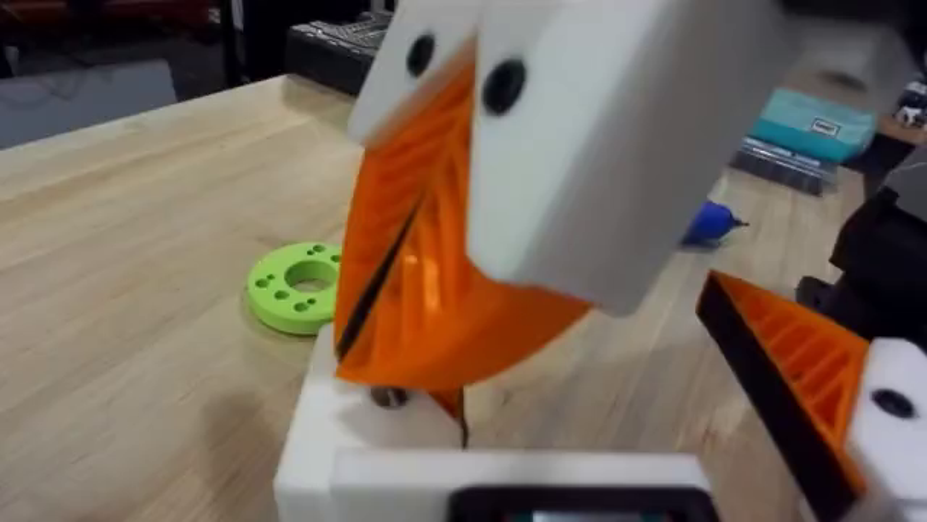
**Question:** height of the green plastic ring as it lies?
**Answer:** Roughly 2.1 cm

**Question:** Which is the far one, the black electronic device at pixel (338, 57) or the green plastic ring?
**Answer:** The black electronic device

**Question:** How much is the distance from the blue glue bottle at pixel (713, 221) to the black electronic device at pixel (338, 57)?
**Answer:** Roughly 51.2 cm

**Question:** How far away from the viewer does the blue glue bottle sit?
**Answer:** Roughly 53.0 cm

